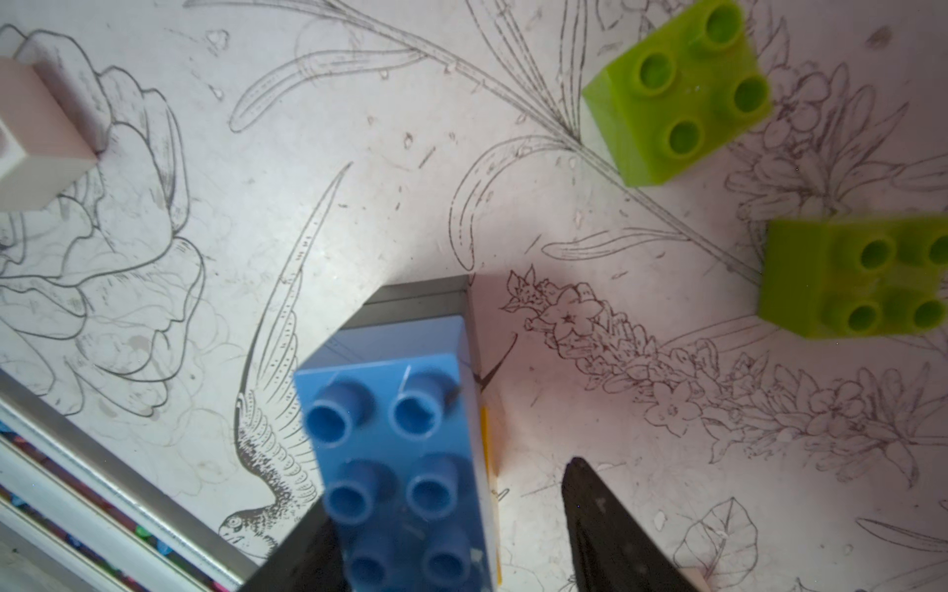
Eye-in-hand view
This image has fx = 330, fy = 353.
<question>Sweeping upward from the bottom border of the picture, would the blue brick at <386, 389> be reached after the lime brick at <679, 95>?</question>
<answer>no</answer>
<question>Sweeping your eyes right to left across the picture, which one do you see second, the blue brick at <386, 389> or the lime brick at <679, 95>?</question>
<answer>the blue brick</answer>
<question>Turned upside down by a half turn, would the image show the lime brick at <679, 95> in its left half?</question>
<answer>yes</answer>
